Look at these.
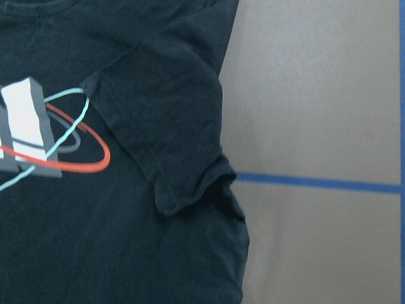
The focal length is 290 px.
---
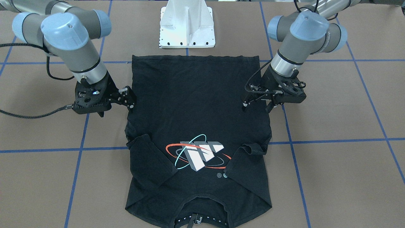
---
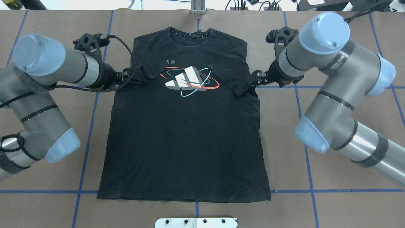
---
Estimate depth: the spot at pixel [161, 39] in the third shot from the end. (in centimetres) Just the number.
34.1
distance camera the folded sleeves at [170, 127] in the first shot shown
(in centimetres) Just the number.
31.8
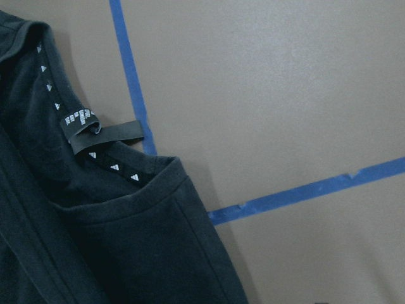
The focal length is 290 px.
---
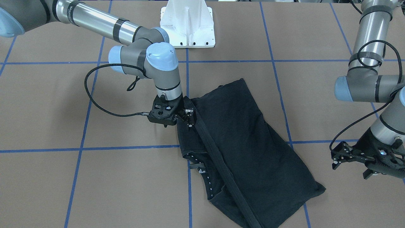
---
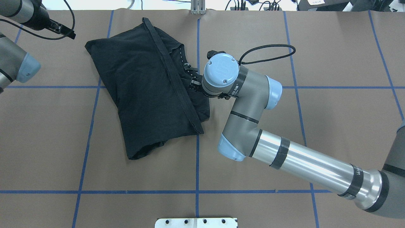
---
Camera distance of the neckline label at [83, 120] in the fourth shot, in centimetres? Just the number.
22.5
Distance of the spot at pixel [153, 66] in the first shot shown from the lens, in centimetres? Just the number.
33.5
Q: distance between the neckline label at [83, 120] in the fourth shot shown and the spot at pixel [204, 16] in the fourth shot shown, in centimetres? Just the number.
13.1
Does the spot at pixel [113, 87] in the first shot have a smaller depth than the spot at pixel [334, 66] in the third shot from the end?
no
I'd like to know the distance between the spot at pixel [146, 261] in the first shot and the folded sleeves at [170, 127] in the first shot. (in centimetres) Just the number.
14.0
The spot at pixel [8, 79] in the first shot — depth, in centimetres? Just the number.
34.8
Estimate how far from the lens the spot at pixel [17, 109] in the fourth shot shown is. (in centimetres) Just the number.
24.9
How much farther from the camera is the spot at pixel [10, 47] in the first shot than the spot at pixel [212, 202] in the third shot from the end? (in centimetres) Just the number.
14.8
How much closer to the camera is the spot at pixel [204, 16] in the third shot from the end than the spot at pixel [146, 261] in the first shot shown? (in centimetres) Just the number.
5.0
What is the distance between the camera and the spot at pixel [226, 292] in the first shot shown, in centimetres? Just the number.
28.7
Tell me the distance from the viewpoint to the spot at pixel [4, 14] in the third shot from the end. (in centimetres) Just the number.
27.3
